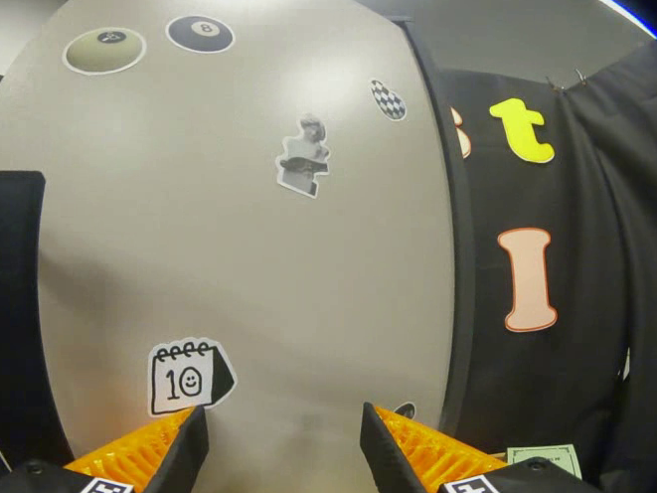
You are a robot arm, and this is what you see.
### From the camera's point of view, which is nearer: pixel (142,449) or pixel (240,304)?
pixel (142,449)

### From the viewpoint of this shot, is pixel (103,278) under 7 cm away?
No

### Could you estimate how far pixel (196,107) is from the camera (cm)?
14

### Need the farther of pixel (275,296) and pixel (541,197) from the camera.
pixel (541,197)

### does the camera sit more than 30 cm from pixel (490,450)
Yes

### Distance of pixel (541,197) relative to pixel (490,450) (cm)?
78

